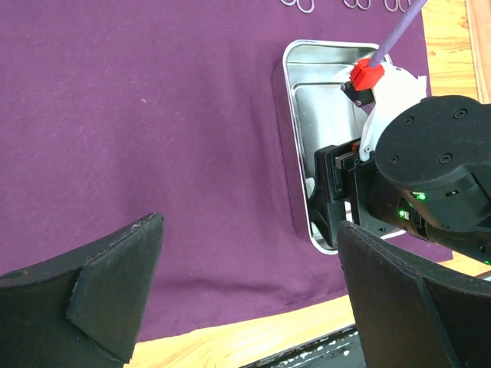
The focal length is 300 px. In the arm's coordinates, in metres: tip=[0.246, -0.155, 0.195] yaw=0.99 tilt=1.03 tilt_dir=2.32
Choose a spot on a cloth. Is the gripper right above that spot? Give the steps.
Cloth: pixel (139, 113)
Spot straight below the gripper: (188, 221)
Error right in the picture ~ -0.056 m
Error up in the picture ~ 0.108 m
Picture right, in the arm's axes = (cos(yaw), sin(yaw)) = (cos(0.99), sin(0.99)) = (0.549, 0.836)
Picture up, in the arm's axes = (-sin(yaw), cos(yaw)) = (-0.836, 0.549)
Move = error right * picture right + error up * picture up = -0.056 * (0.549, 0.836) + 0.108 * (-0.836, 0.549) = (-0.121, 0.012) m
Goal = tip + move = (0.246, -0.155) + (-0.121, 0.012) = (0.125, -0.143) m
Distance to move = sqrt((-0.121)**2 + 0.012**2) = 0.122 m
Lined up (within 0.02 m)? 0.122 >= 0.02, so no
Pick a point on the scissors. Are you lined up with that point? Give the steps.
Scissors: pixel (308, 11)
Spot straight below the gripper: (188, 221)
Error right in the picture ~ 0.139 m
Error up in the picture ~ 0.273 m
Picture right, in the arm's axes = (cos(yaw), sin(yaw)) = (cos(0.99), sin(0.99)) = (0.549, 0.836)
Picture up, in the arm's axes = (-sin(yaw), cos(yaw)) = (-0.836, 0.549)
Move = error right * picture right + error up * picture up = 0.139 * (0.549, 0.836) + 0.273 * (-0.836, 0.549) = (-0.152, 0.266) m
Goal = tip + move = (0.246, -0.155) + (-0.152, 0.266) = (0.094, 0.111) m
Distance to move = sqrt((-0.152)**2 + 0.266**2) = 0.306 m
Lined up (within 0.02 m)? 0.306 >= 0.02, so no
